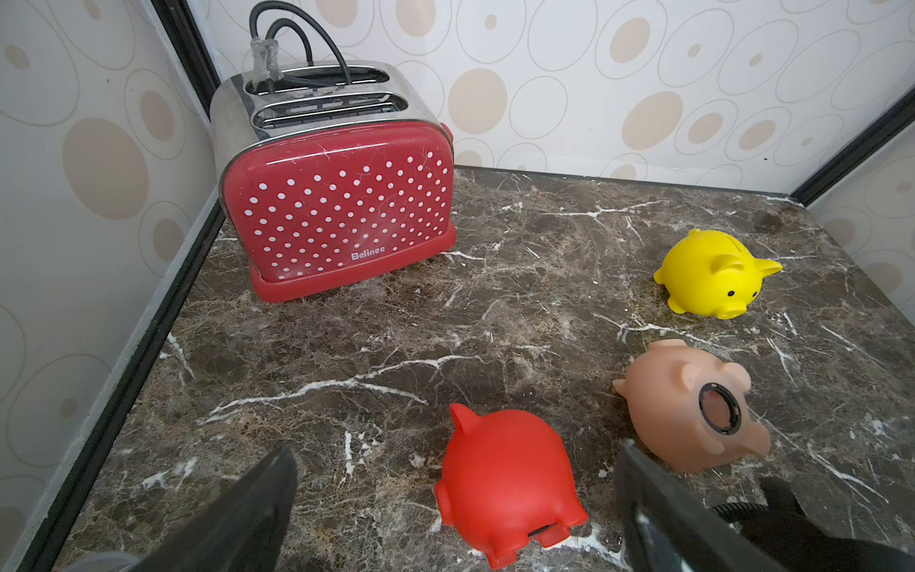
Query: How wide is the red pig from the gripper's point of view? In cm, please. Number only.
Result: 11.5
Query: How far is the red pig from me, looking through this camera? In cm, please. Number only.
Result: 24.9
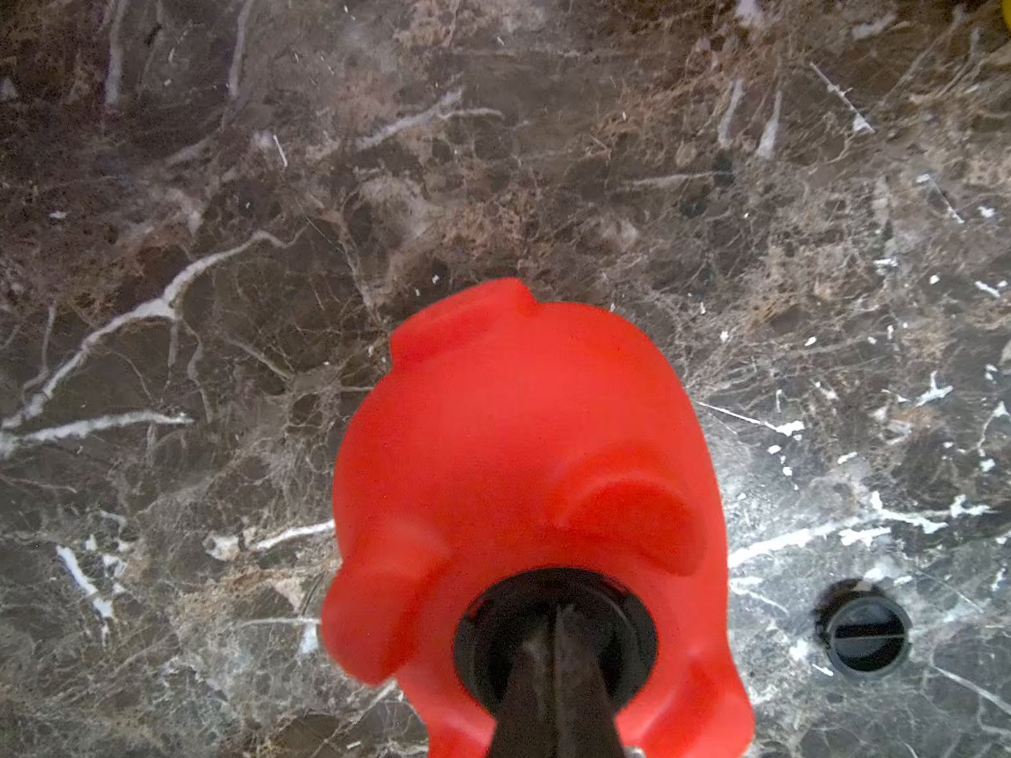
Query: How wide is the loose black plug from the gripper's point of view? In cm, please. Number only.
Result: 3.5
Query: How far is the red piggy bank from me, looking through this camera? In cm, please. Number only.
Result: 8.0
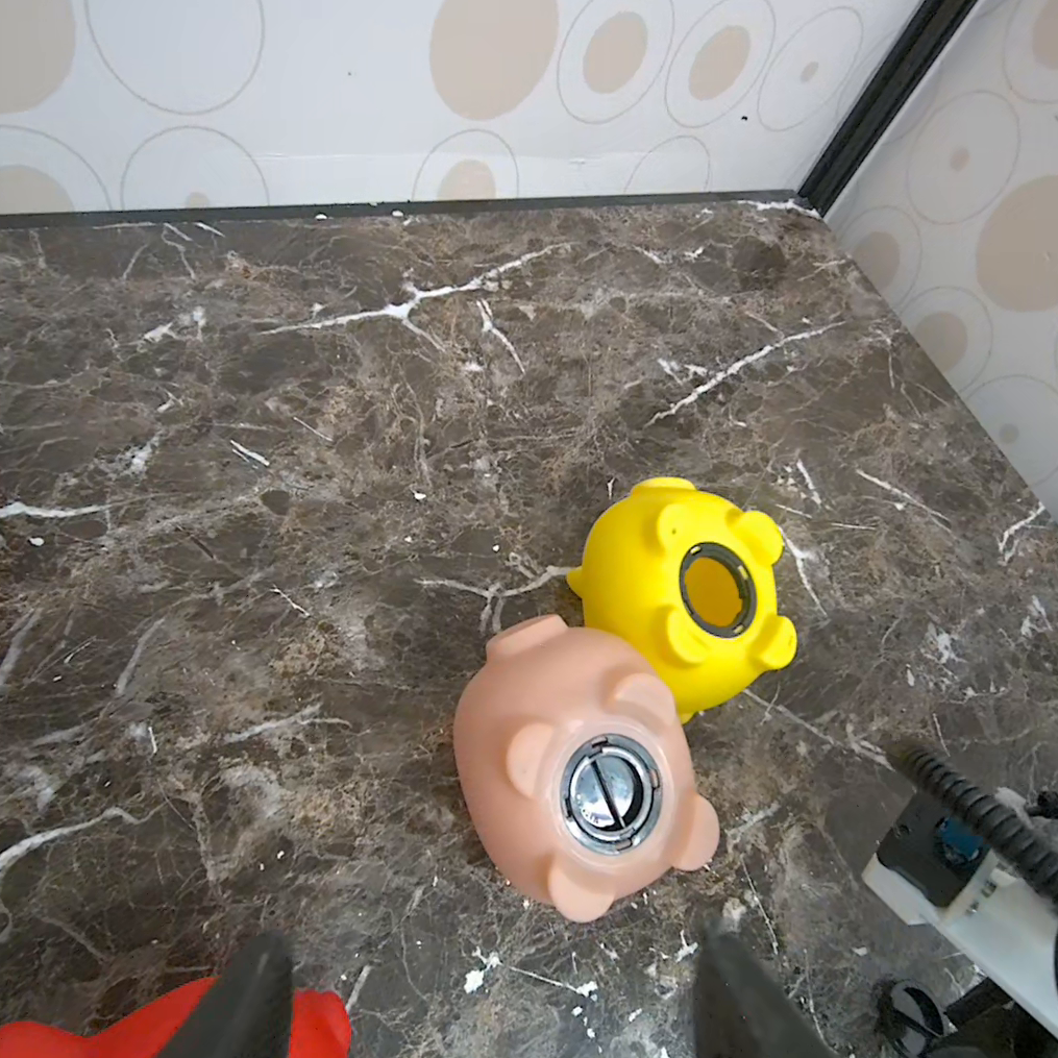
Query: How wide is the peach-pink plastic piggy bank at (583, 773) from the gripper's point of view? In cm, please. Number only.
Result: 9.5
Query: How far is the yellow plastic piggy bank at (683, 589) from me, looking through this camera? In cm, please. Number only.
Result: 34.2
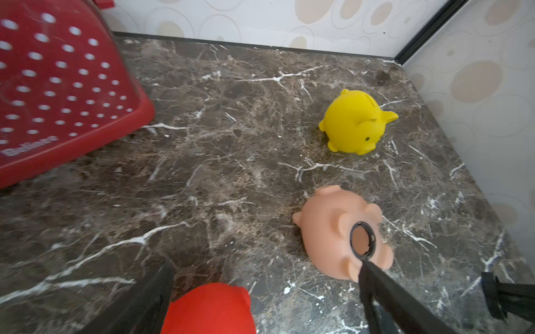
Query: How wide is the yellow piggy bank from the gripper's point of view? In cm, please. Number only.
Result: 11.1
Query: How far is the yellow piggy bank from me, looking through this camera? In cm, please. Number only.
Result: 33.6
